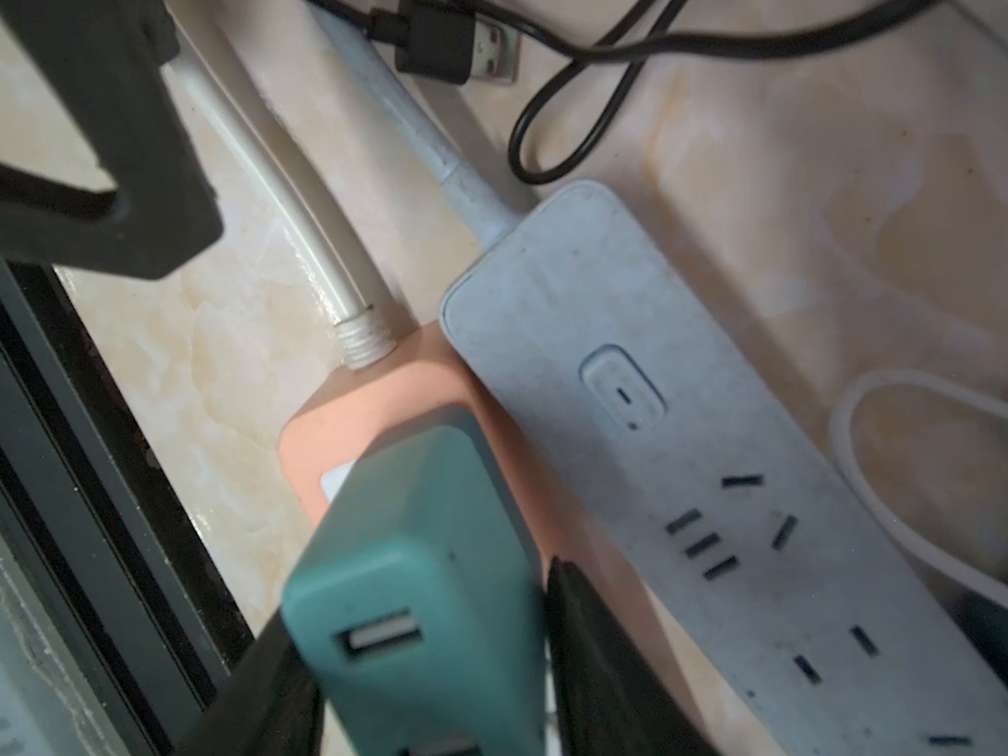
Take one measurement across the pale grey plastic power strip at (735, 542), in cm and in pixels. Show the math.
Real span ≈ 4.4 cm
Endpoints: (663, 602), (831, 466)
Span in pixels = √((831 − 663)² + (602 − 466)²) = 216 px
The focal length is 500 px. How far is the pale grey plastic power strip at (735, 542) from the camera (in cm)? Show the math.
Depth = focal length × real span ÷ span in pixels = 500 × 4.4 ÷ 216 = 10.2 cm
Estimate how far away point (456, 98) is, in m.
0.12
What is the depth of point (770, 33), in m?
0.11
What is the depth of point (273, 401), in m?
0.15
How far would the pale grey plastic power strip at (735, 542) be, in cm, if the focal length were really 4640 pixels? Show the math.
Depth = focal length × real span ÷ span in pixels = 4640 × 4.4 ÷ 216 = 94.5 cm
